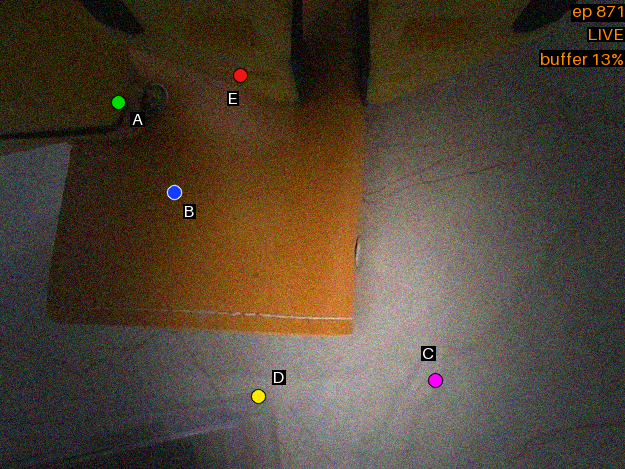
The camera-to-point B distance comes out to 9.4 cm.
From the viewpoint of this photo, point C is 8.0 cm away.
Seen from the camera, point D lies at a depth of 9.5 cm.
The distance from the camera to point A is 8.8 cm.
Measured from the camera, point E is 7.7 cm away.
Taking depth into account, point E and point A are 2.8 cm apart.
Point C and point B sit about 6.5 cm from each other.
